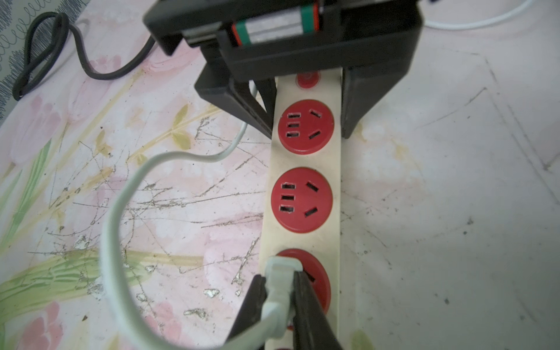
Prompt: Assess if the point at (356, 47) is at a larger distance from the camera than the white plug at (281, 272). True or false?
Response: false

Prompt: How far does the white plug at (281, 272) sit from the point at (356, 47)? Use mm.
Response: Best guess: 91 mm.

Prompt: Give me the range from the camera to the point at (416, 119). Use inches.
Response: Looks like 6 in.

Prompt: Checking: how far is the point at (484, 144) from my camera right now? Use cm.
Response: I'd say 13 cm.

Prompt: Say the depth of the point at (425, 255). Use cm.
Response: 12 cm, roughly.

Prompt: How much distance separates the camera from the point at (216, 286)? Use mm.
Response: Approximately 153 mm.

